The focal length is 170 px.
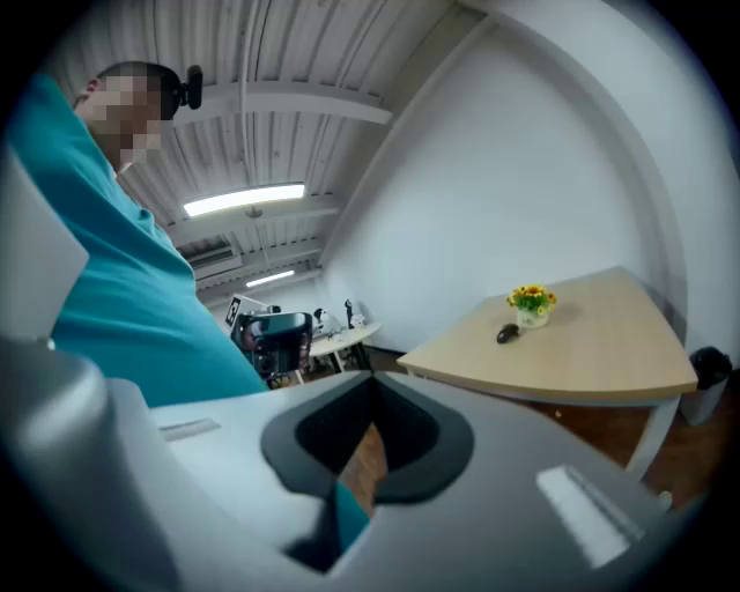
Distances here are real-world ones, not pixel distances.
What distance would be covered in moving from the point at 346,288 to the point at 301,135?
2844 mm

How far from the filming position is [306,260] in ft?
16.25

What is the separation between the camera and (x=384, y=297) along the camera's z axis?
261.3 cm

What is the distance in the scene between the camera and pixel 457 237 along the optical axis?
1.37 meters

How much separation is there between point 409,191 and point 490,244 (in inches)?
37.81

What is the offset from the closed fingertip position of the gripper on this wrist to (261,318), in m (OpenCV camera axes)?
(-0.156, -0.013, 0.130)

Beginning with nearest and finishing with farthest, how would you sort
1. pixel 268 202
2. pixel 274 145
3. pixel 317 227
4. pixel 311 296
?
pixel 274 145
pixel 268 202
pixel 317 227
pixel 311 296

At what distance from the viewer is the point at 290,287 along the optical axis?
15.830ft

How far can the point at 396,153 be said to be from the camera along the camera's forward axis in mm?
1562

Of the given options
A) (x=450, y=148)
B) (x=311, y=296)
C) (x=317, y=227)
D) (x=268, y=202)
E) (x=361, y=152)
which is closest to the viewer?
(x=450, y=148)

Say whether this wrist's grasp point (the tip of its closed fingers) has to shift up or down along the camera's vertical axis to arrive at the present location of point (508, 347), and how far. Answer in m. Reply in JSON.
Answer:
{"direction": "down", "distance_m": 0.140}

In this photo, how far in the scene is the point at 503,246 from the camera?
3.505 feet

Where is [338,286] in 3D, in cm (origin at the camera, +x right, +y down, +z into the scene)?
(-78.2, -14.8, 416.1)

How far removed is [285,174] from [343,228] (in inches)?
53.60

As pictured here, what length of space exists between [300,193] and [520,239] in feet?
6.55

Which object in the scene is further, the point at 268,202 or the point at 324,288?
the point at 324,288

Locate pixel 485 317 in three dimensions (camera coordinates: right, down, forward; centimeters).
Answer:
(65.8, 14.5, 89.6)

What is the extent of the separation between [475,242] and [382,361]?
2306 millimetres

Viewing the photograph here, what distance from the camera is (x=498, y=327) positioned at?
684 mm

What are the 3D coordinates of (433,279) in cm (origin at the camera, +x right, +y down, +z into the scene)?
(64.3, -13.5, 174.1)

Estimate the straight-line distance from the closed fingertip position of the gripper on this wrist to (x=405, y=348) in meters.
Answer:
2.61

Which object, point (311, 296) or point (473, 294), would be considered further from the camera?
point (311, 296)

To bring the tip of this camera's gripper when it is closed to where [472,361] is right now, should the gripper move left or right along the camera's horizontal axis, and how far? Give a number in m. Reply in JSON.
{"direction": "right", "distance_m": 0.363}

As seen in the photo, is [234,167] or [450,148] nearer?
[450,148]

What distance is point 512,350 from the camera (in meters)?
0.47

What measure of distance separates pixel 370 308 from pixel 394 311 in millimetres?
694

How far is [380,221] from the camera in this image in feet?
7.02
